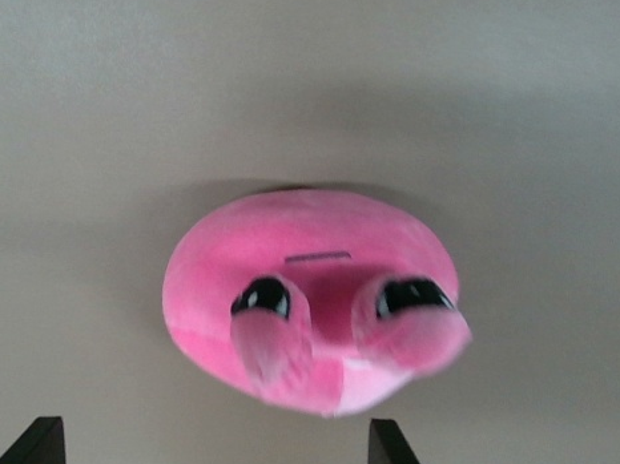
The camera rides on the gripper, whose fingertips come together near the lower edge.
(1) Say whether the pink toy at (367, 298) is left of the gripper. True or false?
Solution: false
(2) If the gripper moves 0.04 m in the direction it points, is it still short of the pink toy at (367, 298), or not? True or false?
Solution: true
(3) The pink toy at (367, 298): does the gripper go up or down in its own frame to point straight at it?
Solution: up
